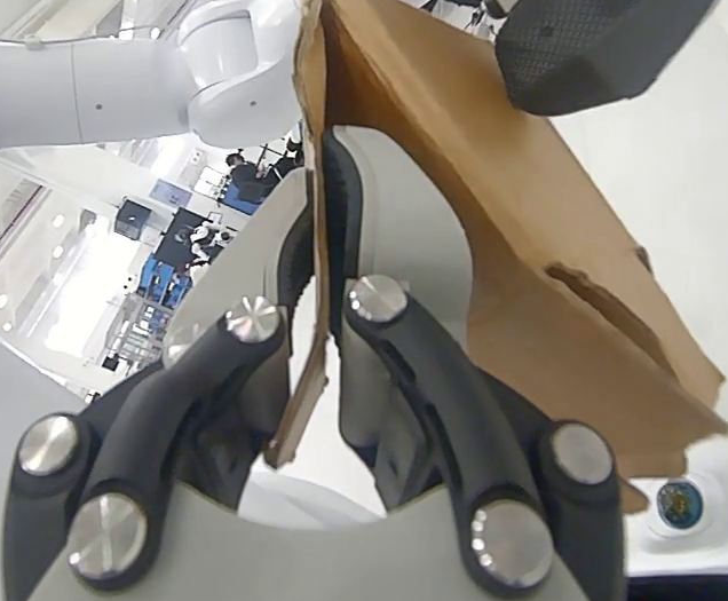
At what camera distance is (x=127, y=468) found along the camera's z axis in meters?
0.070

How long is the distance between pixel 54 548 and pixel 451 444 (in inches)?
1.94

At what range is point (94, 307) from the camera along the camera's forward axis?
5.922m

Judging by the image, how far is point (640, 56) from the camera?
4.91 inches

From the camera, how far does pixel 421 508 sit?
6.8cm

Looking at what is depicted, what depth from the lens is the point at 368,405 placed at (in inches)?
3.57

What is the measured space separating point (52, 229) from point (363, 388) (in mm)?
6793

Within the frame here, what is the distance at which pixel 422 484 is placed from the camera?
81 millimetres

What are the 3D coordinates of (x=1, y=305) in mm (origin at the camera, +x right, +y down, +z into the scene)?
(-3890, 123, 5798)

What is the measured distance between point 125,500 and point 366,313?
4.0cm

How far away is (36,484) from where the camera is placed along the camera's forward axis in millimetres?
73

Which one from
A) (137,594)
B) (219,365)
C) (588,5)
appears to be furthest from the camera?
(588,5)

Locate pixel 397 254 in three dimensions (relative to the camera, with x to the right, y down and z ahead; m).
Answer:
(0.007, -0.008, 0.099)

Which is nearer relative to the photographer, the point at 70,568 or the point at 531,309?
the point at 70,568

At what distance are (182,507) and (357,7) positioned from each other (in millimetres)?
109

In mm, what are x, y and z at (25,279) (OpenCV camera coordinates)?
(-3683, -159, 5881)

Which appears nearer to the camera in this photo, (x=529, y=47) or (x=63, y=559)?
(x=63, y=559)

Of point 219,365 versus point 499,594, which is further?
point 219,365

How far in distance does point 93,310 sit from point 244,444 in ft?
21.287

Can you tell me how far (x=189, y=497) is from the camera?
69 mm

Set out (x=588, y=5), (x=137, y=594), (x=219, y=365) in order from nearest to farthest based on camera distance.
(x=137, y=594), (x=219, y=365), (x=588, y=5)

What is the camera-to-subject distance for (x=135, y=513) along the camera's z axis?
0.211ft

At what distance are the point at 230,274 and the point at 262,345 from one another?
0.063 feet
